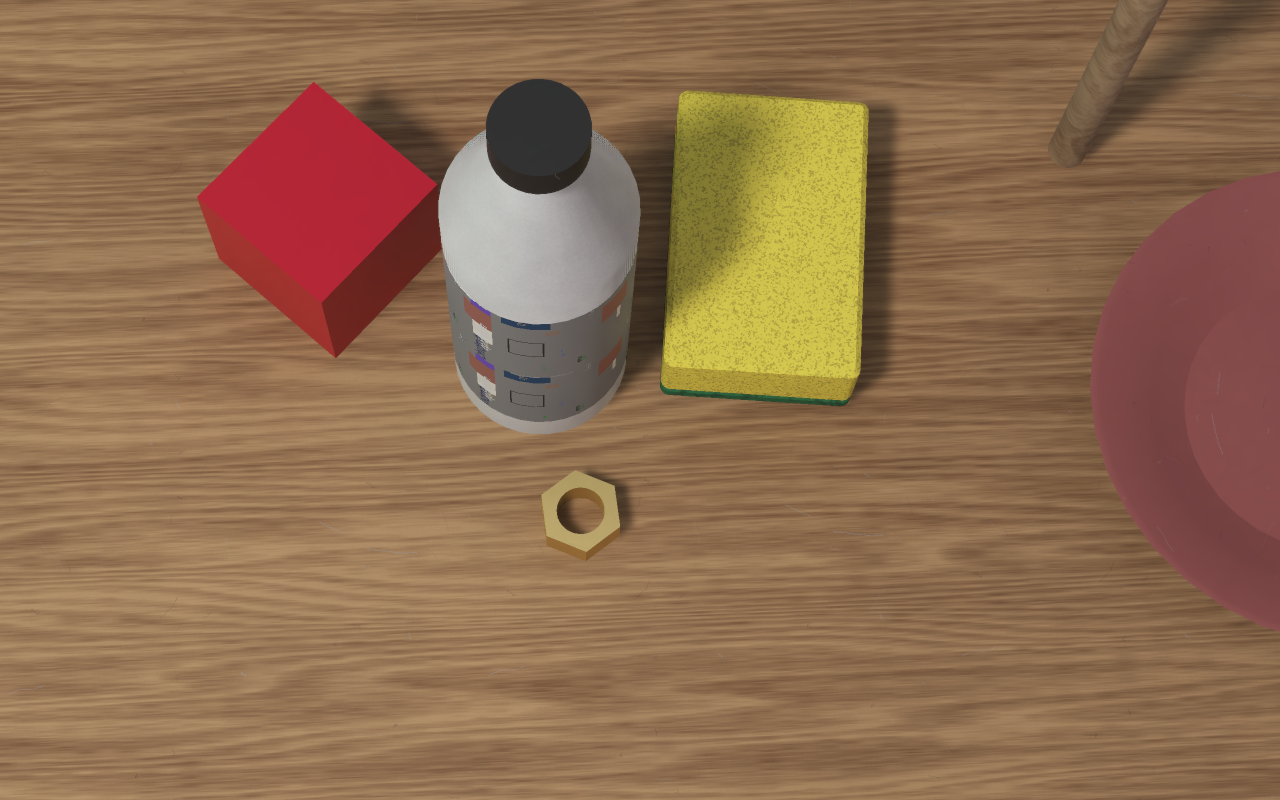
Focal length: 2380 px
how far apart the bottle seen at column 539, row 261 and the sponge seen at column 765, row 249
Answer in inches.

about 5.9 in

Which of these is closer to the viewer: the bottle seen at column 539, row 261 or the point at column 1214, row 329?

the bottle seen at column 539, row 261

Does the block seen at column 323, row 219 sit beyond the 60 in mark from the camera?

no

Give me the direct distance from the block seen at column 323, row 219 to the nut seen at column 588, row 491. Answer in inches.

about 5.2 in

How far is the point at column 1258, row 272 from the point at column 622, row 654, in inches?

about 10.7 in

